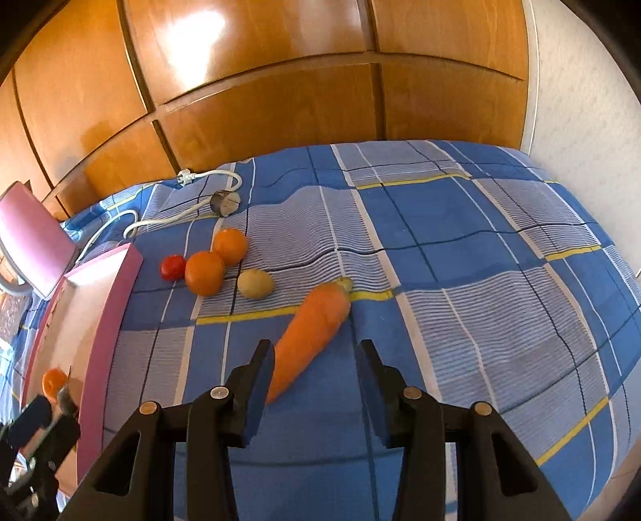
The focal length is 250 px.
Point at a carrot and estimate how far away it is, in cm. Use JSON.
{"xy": [313, 337], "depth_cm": 14.3}
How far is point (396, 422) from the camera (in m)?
0.07
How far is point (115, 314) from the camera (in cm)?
19.1
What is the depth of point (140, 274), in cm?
24.5
